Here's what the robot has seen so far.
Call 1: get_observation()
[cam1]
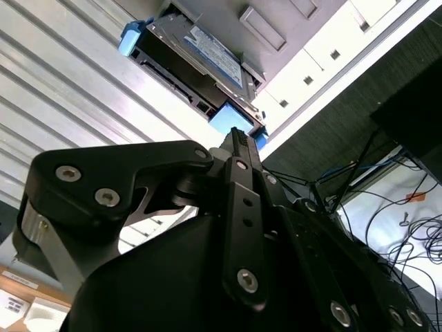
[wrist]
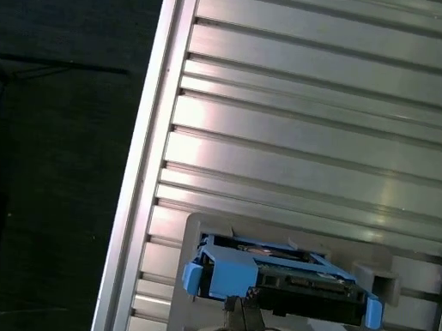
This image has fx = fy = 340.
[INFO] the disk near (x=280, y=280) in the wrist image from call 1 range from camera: 20cm.
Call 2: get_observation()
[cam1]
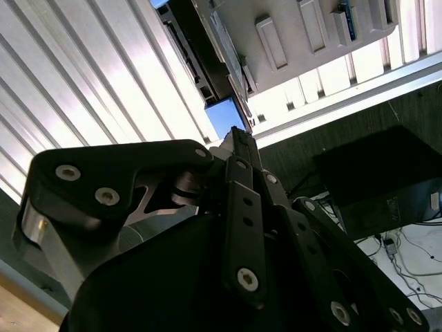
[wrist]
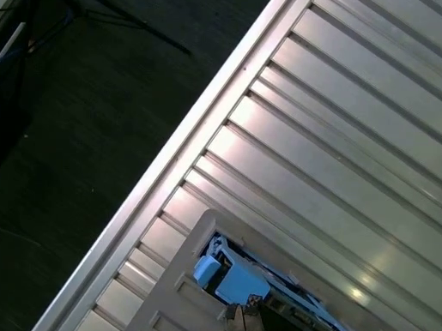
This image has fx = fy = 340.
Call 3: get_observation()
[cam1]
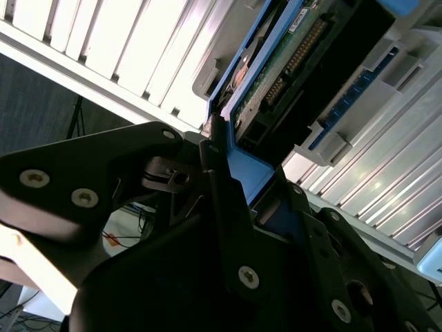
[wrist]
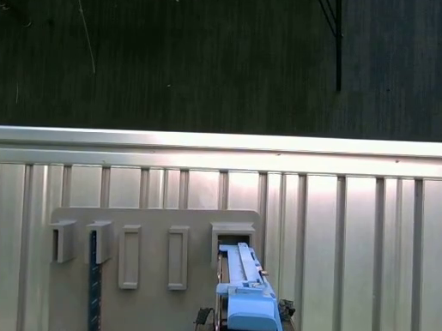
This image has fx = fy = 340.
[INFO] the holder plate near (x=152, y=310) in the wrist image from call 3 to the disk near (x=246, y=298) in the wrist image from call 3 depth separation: 19cm.
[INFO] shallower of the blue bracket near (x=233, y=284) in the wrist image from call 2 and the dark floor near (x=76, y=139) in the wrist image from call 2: The blue bracket.
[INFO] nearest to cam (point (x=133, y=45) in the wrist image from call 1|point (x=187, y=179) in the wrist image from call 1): Point (x=187, y=179) in the wrist image from call 1.
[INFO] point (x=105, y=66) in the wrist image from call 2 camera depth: 118cm.
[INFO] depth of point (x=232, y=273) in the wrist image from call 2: 20cm.
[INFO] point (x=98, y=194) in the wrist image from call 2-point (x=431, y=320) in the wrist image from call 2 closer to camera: Point (x=431, y=320) in the wrist image from call 2.
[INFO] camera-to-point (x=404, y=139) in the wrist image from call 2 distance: 36cm.
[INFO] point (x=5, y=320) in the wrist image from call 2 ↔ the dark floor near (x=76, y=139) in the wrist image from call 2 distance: 64cm.
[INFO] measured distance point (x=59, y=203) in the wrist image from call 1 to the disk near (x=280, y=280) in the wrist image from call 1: 110cm.
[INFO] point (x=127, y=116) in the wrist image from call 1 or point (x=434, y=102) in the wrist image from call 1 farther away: Point (x=127, y=116) in the wrist image from call 1.
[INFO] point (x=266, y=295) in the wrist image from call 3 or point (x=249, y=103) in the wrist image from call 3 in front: Point (x=266, y=295) in the wrist image from call 3.
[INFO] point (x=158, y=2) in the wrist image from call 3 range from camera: 114cm.
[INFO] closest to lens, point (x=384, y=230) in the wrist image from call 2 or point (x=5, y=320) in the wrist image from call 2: Point (x=384, y=230) in the wrist image from call 2.
